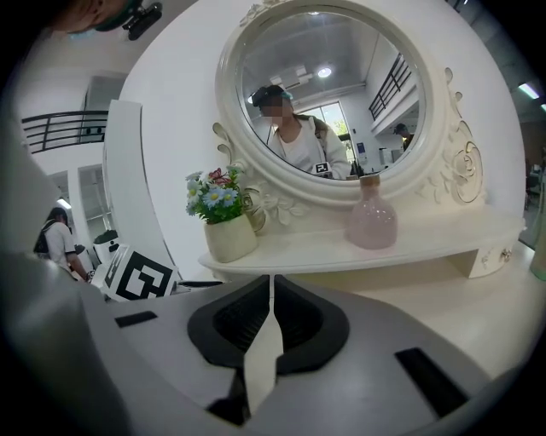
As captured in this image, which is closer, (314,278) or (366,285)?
(366,285)

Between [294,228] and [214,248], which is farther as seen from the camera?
[294,228]

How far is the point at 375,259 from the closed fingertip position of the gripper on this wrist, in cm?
14.7

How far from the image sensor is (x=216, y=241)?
0.751 ft

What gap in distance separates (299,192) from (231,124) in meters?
0.225

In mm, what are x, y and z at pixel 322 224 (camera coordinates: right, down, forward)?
(103, 22, 267)

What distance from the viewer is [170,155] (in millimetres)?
449

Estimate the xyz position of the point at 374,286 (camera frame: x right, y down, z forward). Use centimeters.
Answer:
(18.4, 13.3, 18.2)

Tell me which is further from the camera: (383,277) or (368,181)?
(383,277)

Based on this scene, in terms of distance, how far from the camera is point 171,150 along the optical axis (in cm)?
43.8

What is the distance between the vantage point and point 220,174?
24.3cm

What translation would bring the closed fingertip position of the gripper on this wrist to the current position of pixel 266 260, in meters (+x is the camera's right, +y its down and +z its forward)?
(-0.006, 0.026, 0.108)

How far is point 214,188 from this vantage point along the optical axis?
7.62 inches

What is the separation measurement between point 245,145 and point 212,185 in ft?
0.408

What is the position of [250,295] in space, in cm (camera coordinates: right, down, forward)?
(-1.5, 5.2, 7.4)

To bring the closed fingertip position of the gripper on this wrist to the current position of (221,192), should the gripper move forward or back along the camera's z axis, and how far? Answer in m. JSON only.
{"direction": "forward", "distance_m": 0.083}

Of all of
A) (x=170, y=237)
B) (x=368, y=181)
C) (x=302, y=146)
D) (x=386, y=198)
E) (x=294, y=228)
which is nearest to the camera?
(x=368, y=181)

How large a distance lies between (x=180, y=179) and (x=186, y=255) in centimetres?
41.4

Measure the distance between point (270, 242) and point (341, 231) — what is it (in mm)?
155

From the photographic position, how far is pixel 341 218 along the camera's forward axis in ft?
0.815

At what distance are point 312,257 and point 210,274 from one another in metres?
0.338

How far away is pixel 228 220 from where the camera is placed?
9.05 inches

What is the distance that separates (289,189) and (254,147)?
11.8cm

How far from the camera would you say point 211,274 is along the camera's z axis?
36.3 cm

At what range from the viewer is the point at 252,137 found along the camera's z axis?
10.16 inches

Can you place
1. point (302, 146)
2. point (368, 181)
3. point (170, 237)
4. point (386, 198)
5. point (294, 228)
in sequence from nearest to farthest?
point (368, 181) → point (386, 198) → point (302, 146) → point (294, 228) → point (170, 237)

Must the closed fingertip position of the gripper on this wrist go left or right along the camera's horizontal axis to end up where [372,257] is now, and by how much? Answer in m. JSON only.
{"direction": "right", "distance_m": 0.141}
